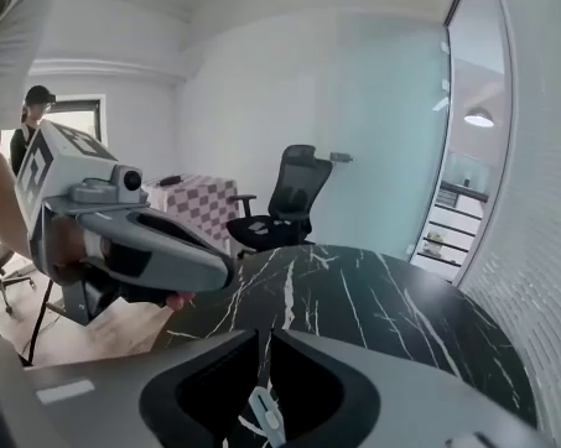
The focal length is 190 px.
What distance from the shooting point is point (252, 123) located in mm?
1895

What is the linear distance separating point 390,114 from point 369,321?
1.619 m

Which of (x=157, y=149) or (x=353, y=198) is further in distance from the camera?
(x=157, y=149)

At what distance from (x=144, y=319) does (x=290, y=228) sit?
1376 mm

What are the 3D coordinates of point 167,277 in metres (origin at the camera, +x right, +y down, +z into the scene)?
(-0.071, 0.033, 0.103)

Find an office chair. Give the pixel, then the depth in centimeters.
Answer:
[286,204], 165.9 centimeters

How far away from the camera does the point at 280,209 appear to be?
1687mm

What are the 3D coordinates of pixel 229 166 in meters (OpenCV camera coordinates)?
(-0.612, -0.710, 2.195)

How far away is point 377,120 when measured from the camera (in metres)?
1.373

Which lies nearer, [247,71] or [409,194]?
[409,194]

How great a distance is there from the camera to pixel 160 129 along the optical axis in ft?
7.578

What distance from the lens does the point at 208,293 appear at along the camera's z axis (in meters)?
0.400

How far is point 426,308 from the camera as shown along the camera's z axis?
0.383 m

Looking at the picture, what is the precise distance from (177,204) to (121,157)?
1.767m

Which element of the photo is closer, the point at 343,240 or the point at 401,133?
the point at 401,133

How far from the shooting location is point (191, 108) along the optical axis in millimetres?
2231

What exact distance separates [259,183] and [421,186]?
1.580 metres

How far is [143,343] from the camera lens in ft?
3.140
